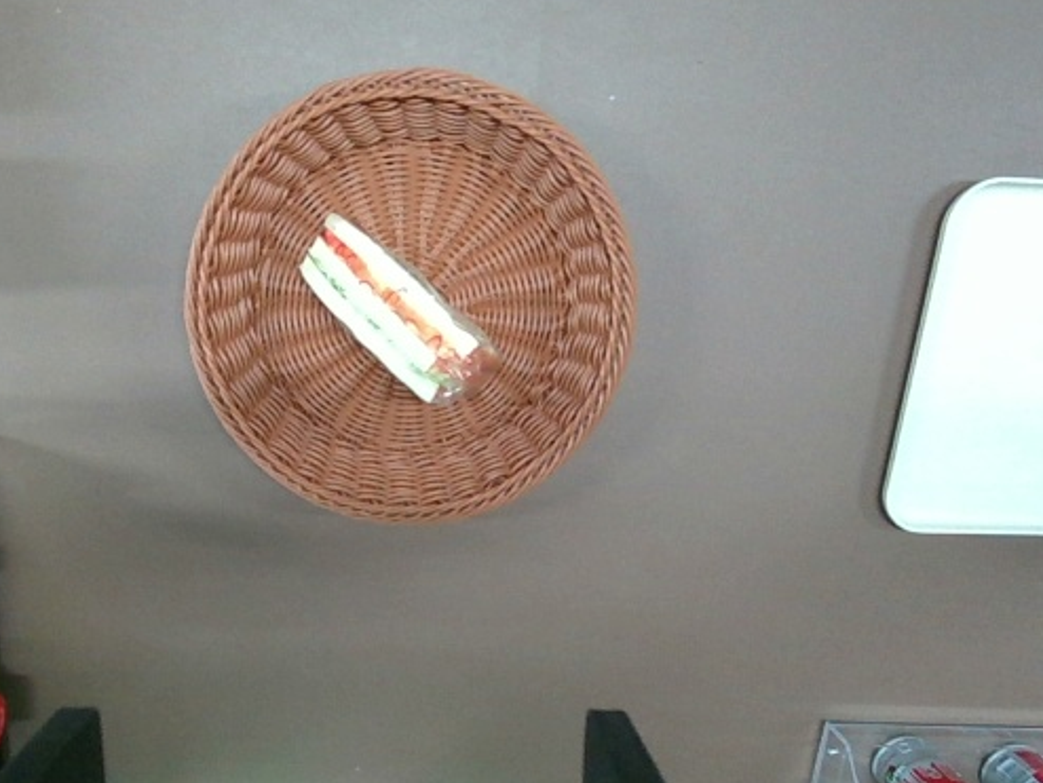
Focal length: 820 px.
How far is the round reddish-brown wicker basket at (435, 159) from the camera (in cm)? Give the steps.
Actual size ≈ 29.0 cm
Edge pixels: (410, 70), (410, 520)
Size in the image = 520 - 70 = 450 px
Depth = focal length * actual size / size in the image = 820 * 29.0 / 450 = 52.8 cm
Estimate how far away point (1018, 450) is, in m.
0.631
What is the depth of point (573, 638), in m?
0.670
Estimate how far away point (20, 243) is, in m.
0.566
